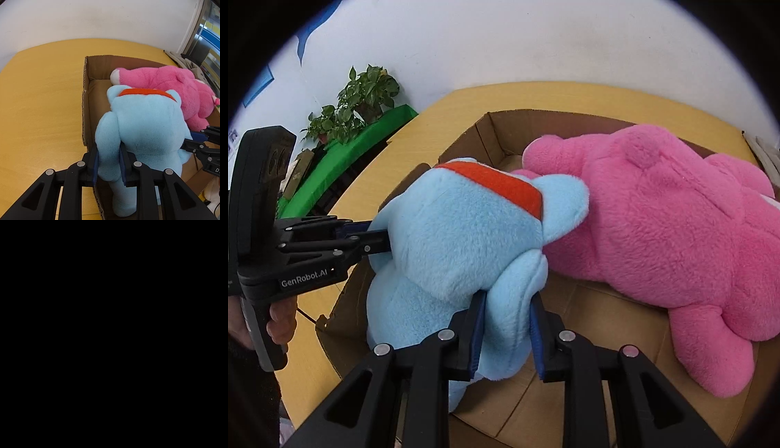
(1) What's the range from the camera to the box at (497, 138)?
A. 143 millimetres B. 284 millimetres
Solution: B.
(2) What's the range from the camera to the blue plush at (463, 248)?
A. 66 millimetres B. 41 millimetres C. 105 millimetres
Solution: C.
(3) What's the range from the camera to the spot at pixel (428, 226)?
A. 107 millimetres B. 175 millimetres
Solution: A.
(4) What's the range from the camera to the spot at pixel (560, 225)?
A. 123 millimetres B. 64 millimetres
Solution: A.
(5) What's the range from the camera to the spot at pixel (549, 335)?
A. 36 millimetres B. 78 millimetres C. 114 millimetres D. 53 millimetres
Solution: B.
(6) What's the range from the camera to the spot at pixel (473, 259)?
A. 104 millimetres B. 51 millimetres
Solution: A.
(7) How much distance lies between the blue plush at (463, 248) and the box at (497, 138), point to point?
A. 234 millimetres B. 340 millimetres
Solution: A.
